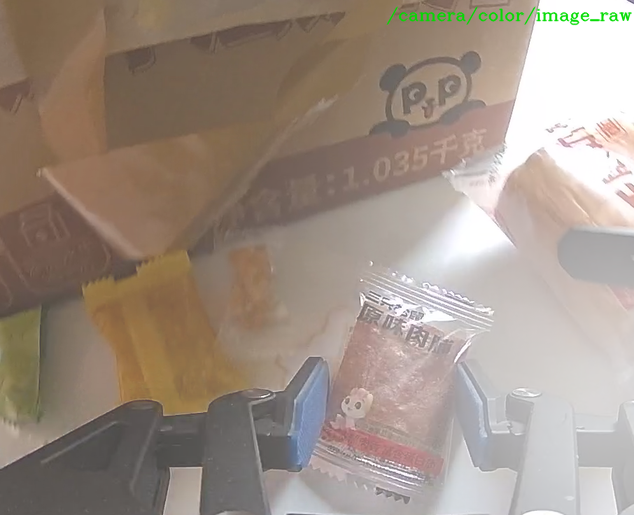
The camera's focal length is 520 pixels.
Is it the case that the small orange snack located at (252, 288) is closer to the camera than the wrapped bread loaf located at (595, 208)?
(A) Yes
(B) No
(B)
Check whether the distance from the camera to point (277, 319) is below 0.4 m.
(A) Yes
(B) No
(A)
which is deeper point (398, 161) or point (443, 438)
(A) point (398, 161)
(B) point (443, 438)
(A)
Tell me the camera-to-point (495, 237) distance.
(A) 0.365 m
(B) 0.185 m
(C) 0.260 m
(B)
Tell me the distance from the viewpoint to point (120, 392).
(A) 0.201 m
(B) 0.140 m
(B)
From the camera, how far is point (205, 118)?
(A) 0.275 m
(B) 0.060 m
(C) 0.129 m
(C)
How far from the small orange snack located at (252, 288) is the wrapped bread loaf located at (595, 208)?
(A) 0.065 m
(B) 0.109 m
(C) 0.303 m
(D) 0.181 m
(B)
